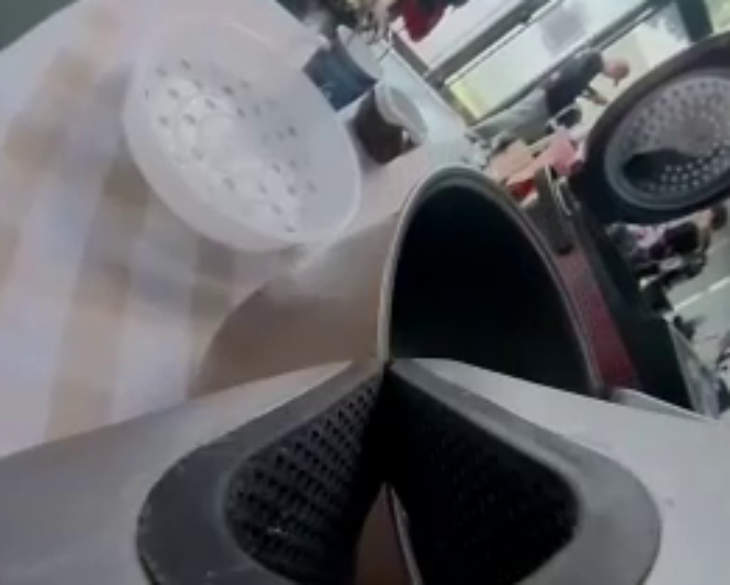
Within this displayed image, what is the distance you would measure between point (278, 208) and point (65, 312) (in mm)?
189

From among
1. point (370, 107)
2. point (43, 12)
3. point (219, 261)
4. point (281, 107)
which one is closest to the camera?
point (219, 261)

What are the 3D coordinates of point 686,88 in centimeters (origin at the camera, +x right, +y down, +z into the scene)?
(37.5, -20.9, 37.6)

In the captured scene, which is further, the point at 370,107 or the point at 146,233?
the point at 370,107

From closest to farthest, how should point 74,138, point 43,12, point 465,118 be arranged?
1. point 74,138
2. point 43,12
3. point 465,118

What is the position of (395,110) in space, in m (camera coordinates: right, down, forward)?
(0.037, -0.218, 0.480)

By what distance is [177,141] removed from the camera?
29.3cm

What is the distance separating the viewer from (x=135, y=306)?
0.797 feet

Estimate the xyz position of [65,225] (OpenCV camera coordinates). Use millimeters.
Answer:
(-172, -29, 217)

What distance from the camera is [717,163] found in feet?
1.517

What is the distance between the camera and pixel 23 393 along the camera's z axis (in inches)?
7.27

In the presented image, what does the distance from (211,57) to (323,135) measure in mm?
134

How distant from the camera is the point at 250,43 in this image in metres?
0.348

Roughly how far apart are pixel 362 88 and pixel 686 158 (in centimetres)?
44.4

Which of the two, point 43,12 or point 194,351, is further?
point 43,12

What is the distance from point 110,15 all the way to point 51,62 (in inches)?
3.44

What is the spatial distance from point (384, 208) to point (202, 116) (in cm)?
23.4

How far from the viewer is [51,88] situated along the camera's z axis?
219 mm

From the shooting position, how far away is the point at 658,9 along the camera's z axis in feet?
9.436

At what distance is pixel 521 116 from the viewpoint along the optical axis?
129.49 inches

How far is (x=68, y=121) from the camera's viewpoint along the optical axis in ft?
0.743

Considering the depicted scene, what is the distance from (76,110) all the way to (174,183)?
87 millimetres

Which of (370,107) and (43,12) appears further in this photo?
(43,12)
